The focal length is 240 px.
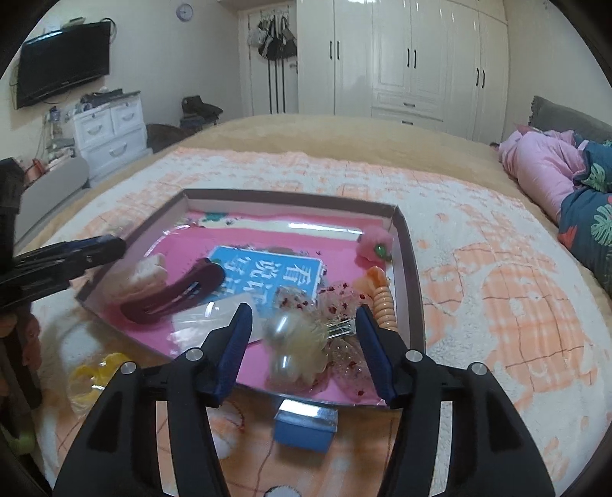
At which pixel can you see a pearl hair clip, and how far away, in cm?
[302, 343], 13.3 cm

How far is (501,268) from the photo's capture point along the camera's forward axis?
0.220 metres

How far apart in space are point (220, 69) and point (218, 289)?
10.222 feet

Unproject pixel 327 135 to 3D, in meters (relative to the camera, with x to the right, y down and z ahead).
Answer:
(0.085, -0.412, 0.759)

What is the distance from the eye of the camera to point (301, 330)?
5.39 inches

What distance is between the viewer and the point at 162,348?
159mm

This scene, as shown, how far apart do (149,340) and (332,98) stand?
2613 millimetres

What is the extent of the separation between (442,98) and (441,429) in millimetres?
2706

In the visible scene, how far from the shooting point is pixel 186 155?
0.603 metres

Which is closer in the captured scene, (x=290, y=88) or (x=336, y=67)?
(x=336, y=67)

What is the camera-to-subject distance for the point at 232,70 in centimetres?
232.8

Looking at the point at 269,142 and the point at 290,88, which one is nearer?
the point at 269,142

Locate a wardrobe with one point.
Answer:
[401,57]

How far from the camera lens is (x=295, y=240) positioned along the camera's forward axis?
269 mm

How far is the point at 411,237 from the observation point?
26.8 cm

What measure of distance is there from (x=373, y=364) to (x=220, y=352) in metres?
0.059

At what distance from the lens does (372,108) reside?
2.048 metres

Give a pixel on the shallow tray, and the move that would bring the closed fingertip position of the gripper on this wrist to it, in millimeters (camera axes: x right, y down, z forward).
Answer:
[414, 306], offset (83, 5, 32)

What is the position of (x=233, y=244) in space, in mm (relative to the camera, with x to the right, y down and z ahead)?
(-82, -9, 265)

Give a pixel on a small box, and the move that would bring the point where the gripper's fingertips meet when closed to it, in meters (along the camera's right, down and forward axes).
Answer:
(304,427), offset (-0.001, 0.051, -0.037)

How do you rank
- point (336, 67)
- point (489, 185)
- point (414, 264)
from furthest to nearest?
point (336, 67) > point (489, 185) > point (414, 264)
